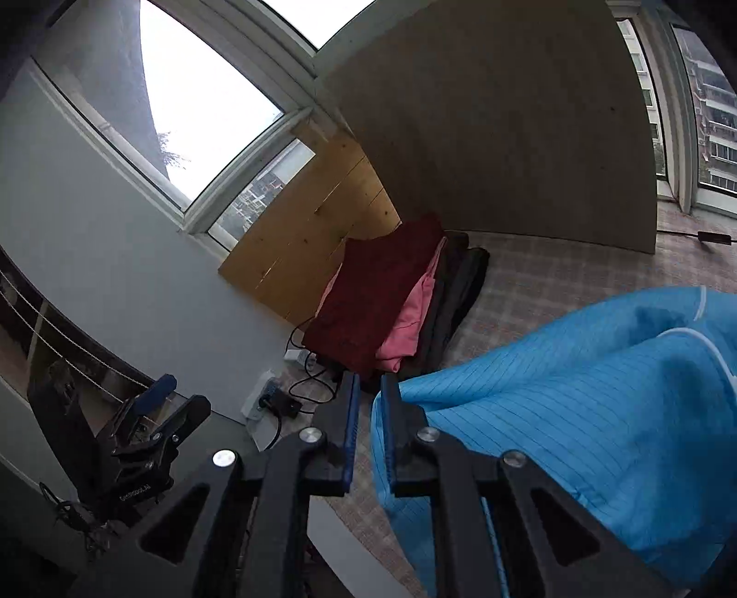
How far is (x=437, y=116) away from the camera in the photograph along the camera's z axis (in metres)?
0.369

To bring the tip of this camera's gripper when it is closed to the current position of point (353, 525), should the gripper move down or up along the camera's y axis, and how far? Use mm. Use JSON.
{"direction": "down", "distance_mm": 292}

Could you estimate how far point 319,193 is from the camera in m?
0.655

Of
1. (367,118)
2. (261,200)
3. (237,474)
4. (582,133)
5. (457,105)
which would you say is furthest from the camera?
(261,200)

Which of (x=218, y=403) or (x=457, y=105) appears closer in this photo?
(x=457, y=105)

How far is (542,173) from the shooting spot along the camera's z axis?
0.313 meters

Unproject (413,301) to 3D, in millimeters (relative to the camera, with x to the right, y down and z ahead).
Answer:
(74, -6, 468)

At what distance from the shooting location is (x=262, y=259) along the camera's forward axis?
2.006 ft

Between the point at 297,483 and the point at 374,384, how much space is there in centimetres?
40.1

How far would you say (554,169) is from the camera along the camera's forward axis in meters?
0.296

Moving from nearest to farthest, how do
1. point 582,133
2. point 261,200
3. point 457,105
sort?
1. point 582,133
2. point 457,105
3. point 261,200

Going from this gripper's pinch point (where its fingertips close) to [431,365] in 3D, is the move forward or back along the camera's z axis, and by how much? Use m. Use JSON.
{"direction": "forward", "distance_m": 0.287}

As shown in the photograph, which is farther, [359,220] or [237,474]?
[359,220]

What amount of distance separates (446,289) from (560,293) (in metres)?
0.201

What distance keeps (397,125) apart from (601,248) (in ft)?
1.303

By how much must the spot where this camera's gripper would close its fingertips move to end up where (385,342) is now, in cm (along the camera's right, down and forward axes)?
(2.5, 2.1, 31.1)

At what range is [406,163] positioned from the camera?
0.486 metres

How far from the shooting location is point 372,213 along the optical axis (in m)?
0.730

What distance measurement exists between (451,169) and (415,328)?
27.4 cm

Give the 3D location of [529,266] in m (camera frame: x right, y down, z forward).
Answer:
(0.281, -0.069, 0.440)

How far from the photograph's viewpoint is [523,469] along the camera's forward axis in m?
0.060

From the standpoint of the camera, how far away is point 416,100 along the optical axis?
1.224 ft

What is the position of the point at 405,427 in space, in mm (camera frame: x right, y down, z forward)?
(12, 40, 87)

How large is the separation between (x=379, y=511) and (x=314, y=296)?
49.1 centimetres

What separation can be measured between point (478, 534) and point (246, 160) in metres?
0.759

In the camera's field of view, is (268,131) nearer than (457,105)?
No

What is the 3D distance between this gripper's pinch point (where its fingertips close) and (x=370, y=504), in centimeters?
33.5
